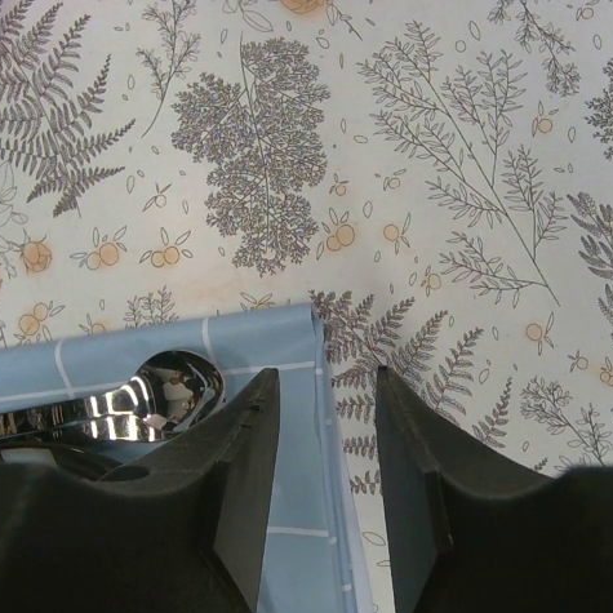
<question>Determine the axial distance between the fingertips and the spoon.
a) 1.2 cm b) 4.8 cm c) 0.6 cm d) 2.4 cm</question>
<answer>b</answer>
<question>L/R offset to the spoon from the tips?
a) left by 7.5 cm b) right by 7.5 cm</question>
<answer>a</answer>
